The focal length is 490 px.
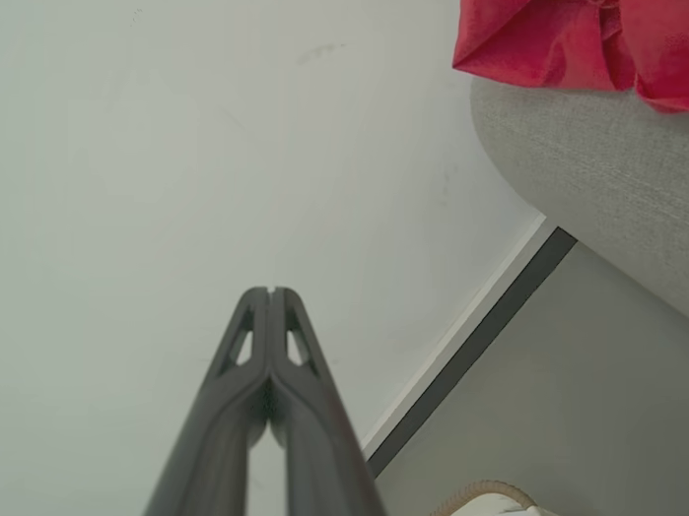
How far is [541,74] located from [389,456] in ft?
2.210

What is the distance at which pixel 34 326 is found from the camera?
0.584 metres

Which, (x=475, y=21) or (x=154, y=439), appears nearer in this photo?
(x=475, y=21)

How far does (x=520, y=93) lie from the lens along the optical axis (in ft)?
1.146

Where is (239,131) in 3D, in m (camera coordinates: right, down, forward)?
(-0.120, -0.143, 0.533)

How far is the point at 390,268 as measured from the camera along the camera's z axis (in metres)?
0.652

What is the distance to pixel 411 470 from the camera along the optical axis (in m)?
0.780

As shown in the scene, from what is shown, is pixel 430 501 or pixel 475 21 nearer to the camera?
pixel 475 21

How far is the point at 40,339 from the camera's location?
0.593 metres

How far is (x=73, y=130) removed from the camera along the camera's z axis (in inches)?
19.47

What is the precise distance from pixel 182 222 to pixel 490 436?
505 millimetres

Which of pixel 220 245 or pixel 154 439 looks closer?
pixel 220 245

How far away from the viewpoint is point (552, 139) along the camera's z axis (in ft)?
1.045

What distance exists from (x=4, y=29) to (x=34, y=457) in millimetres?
614

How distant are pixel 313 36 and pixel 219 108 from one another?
12.5 centimetres

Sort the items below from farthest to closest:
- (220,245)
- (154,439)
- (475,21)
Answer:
(154,439) > (220,245) > (475,21)

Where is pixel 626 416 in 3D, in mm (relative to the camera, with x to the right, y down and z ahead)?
(300, 170, 548)

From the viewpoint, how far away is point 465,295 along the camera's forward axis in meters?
0.698

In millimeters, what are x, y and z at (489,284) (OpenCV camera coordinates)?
(196, 37, 694)

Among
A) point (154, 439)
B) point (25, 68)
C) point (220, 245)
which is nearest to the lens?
point (25, 68)

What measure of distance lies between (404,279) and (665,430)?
12.58 inches

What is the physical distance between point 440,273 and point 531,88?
362 mm

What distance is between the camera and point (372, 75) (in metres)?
0.538
